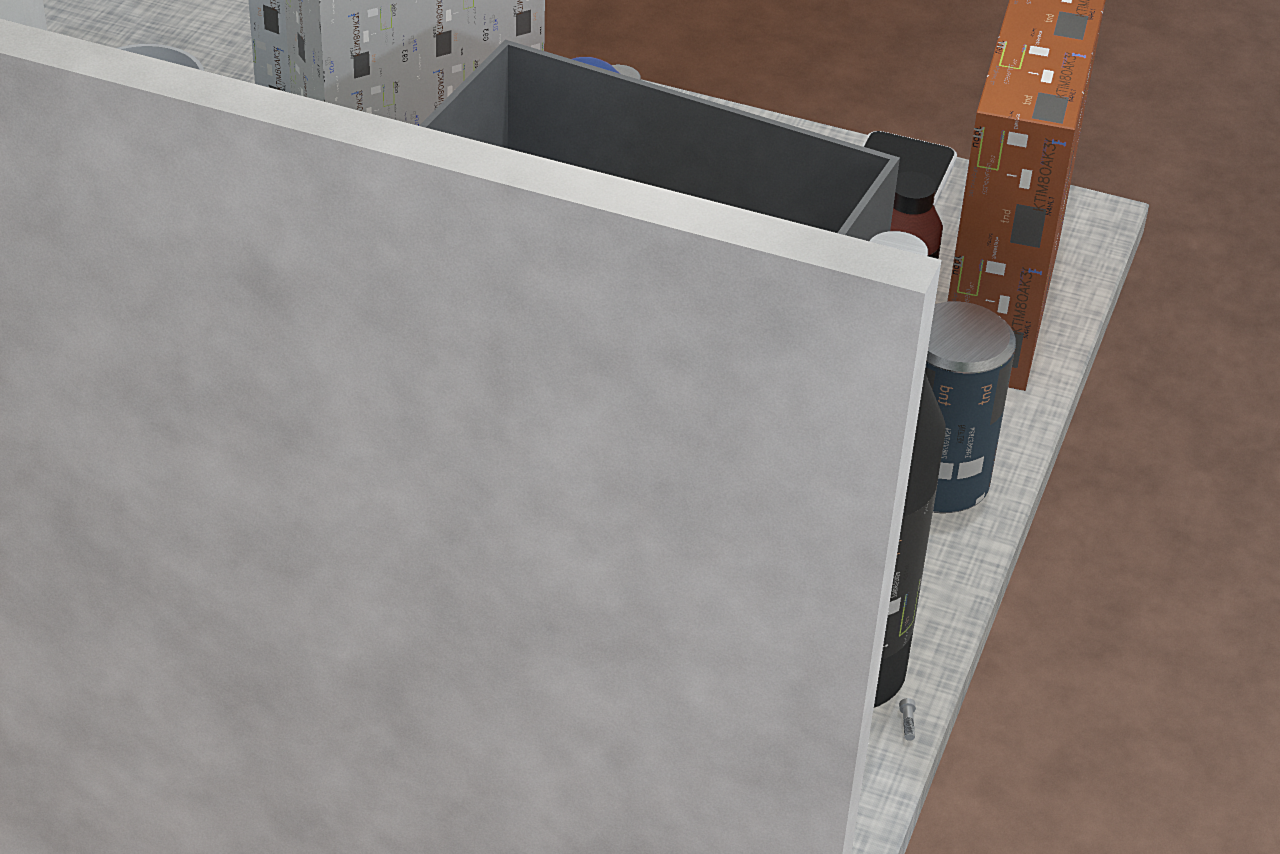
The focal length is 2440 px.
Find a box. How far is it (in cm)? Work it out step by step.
Pixel: (1024, 164)
Edges: (967, 177), (1067, 196)
Size in pixels = sqrt((1067 - 967)**2 + (196 - 177)**2) = 102 px
Real size ~ 6.2 cm
Depth = focal length * real size / size in pixels = 2440 * 6.2 / 102 = 148.3 cm
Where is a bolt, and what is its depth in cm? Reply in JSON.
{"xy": [908, 718], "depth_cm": 137.4}
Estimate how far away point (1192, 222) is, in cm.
301.1
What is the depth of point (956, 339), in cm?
144.9
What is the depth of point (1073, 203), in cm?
176.7
